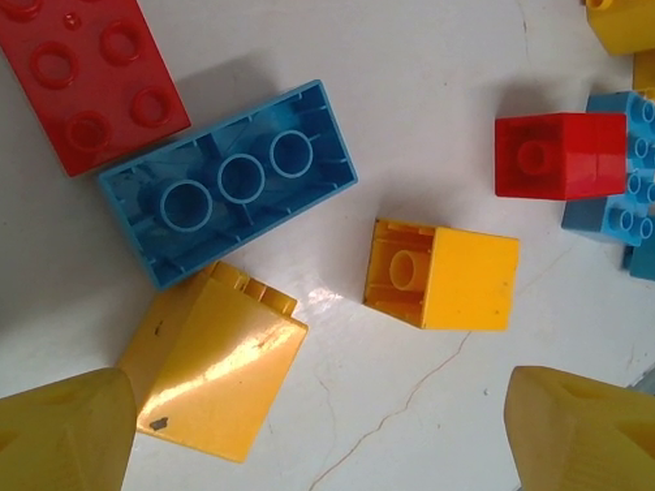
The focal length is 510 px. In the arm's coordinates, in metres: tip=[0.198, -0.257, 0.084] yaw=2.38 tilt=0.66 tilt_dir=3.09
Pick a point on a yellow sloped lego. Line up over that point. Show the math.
Yellow sloped lego: at (214, 360)
Spot straight below the gripper: (242, 341)
Error right in the picture ≈ -0.006 m
Error up in the picture ≈ -0.003 m
Picture right, in the arm's axes = (cos(yaw), sin(yaw)) = (cos(2.38), sin(2.38)) = (-0.724, 0.690)
Picture up, in the arm's axes = (-sin(yaw), cos(yaw)) = (-0.690, -0.724)
Move = error right * picture right + error up * picture up = -0.006 * (-0.724, 0.690) + (-0.003) * (-0.690, -0.724) = (0.006, -0.002) m
Goal = tip + move = (0.198, -0.257) + (0.006, -0.002) = (0.204, -0.259) m
Distance to move = sqrt(0.006^2 + (-0.002)^2) = 0.006 m
Lined up already (within 0.02 m)? 0.006 < 0.02, so yes
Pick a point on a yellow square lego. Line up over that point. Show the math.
Yellow square lego: at (442, 274)
Spot straight below the gripper: (242, 341)
Error right in the picture ≈ 0.065 m
Error up in the picture ≈ 0.011 m
Picture right, in the arm's axes = (cos(yaw), sin(yaw)) = (cos(2.38), sin(2.38)) = (-0.724, 0.690)
Picture up, in the arm's axes = (-sin(yaw), cos(yaw)) = (-0.690, -0.724)
Move = error right * picture right + error up * picture up = 0.065 * (-0.724, 0.690) + 0.011 * (-0.690, -0.724) = (-0.055, 0.037) m
Goal = tip + move = (0.198, -0.257) + (-0.055, 0.037) = (0.143, -0.220) m
Distance to move = sqrt((-0.055)^2 + 0.037^2) = 0.066 m
Lined up already (within 0.02 m)? 0.066 >= 0.02, so no
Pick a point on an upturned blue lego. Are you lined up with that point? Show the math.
Upturned blue lego: at (231, 179)
Spot straight below the gripper: (242, 341)
Error right in the picture ≈ 0.003 m
Error up in the picture ≈ 0.040 m
Picture right, in the arm's axes = (cos(yaw), sin(yaw)) = (cos(2.38), sin(2.38)) = (-0.724, 0.690)
Picture up, in the arm's axes = (-sin(yaw), cos(yaw)) = (-0.690, -0.724)
Move = error right * picture right + error up * picture up = 0.003 * (-0.724, 0.690) + 0.040 * (-0.690, -0.724) = (-0.030, -0.027) m
Goal = tip + move = (0.198, -0.257) + (-0.030, -0.027) = (0.168, -0.284) m
Distance to move = sqrt((-0.030)^2 + (-0.027)^2) = 0.040 m
Lined up (within 0.02 m)? 0.040 >= 0.02, so no
